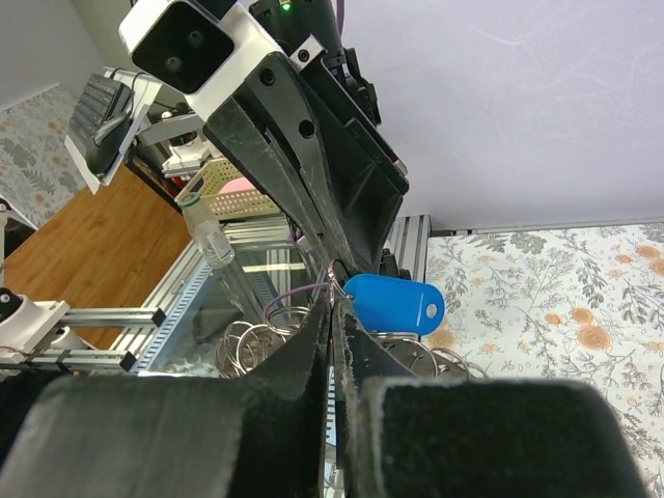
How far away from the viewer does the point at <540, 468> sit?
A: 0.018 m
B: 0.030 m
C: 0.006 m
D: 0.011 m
B
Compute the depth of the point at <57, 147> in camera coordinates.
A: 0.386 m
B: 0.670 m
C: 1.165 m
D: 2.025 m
D
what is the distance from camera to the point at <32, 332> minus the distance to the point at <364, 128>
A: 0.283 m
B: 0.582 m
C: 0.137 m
B
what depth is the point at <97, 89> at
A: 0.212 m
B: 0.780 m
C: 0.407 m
B
